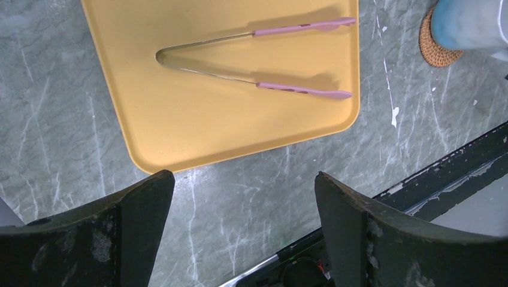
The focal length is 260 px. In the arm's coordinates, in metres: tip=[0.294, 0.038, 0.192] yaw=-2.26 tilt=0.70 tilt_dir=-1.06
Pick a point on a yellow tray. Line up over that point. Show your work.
Yellow tray: at (200, 119)
Where the gripper would land: (206, 125)
Offset right in the picture ≈ -0.007 m
Offset up in the picture ≈ 0.007 m
Picture right, in the arm's axes = (cos(yaw), sin(yaw)) = (cos(-2.26), sin(-2.26)) = (-0.636, -0.772)
Picture up, in the arm's axes = (-sin(yaw), cos(yaw)) = (0.772, -0.636)
Move = offset right × picture right + offset up × picture up = -0.007 × (-0.636, -0.772) + 0.007 × (0.772, -0.636) = (0.010, 0.001) m
Goal = tip + move = (0.294, 0.038) + (0.010, 0.001) = (0.304, 0.039) m
Distance to move = √(0.010² + 0.001²) = 0.010 m
Lined up to begin with (within 0.02 m)? 0.010 < 0.02, so yes
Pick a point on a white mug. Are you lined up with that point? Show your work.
White mug: at (469, 21)
Where the gripper would land: (206, 125)
Offset right in the picture ≈ 0.320 m
Offset up in the picture ≈ 0.128 m
Picture right, in the arm's axes = (cos(yaw), sin(yaw)) = (cos(-2.26), sin(-2.26)) = (-0.636, -0.772)
Picture up, in the arm's axes = (-sin(yaw), cos(yaw)) = (0.772, -0.636)
Move = offset right × picture right + offset up × picture up = 0.320 × (-0.636, -0.772) + 0.128 × (0.772, -0.636) = (-0.105, -0.328) m
Goal = tip + move = (0.294, 0.038) + (-0.105, -0.328) = (0.189, -0.290) m
Distance to move = √((-0.105)² + (-0.328)²) = 0.344 m
Lined up (within 0.02 m)? 0.344 ≥ 0.02, so no
